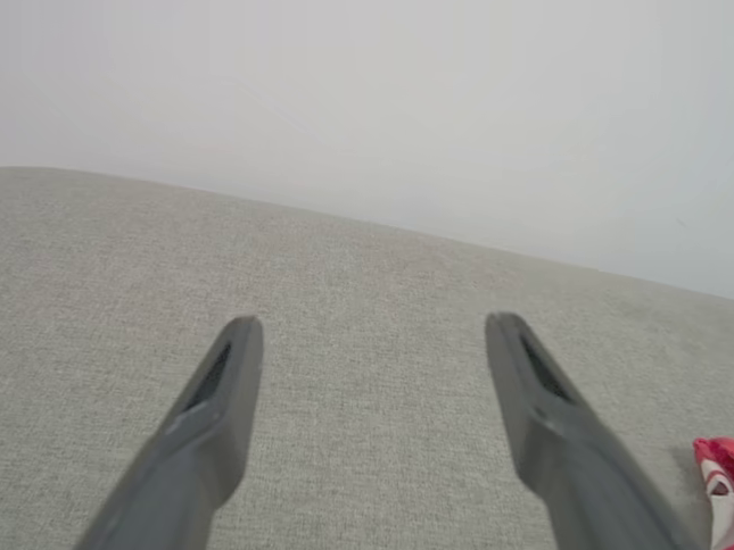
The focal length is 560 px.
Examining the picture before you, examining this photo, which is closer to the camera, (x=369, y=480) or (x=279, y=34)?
(x=369, y=480)

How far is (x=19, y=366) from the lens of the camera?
0.27 m

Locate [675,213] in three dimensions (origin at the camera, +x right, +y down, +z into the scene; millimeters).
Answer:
(390, -79, 686)

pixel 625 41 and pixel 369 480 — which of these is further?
pixel 625 41

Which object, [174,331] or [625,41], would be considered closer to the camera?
[174,331]

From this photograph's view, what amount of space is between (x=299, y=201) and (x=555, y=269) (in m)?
0.31

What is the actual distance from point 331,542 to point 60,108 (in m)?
0.54

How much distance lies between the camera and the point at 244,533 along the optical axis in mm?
219

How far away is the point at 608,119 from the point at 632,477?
0.63 metres

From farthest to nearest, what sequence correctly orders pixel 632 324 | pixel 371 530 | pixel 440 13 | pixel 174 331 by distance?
pixel 440 13 > pixel 632 324 > pixel 174 331 > pixel 371 530

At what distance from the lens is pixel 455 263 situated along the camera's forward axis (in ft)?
1.40

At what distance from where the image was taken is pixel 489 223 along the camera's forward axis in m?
0.67

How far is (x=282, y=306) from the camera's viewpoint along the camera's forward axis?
340 mm

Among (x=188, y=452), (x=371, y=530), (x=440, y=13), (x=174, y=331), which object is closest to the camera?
(x=188, y=452)

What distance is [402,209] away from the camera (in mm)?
656

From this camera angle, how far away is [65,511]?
0.21 metres

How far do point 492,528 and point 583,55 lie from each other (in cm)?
51.0

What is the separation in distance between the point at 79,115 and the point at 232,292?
369mm

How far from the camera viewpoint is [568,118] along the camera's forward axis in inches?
24.09

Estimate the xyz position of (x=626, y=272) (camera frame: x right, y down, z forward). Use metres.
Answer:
(0.342, -0.004, 0.724)

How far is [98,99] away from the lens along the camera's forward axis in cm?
56.9

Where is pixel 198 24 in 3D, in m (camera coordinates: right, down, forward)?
(-0.167, -0.249, 0.535)

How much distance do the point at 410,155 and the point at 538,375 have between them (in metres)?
0.56
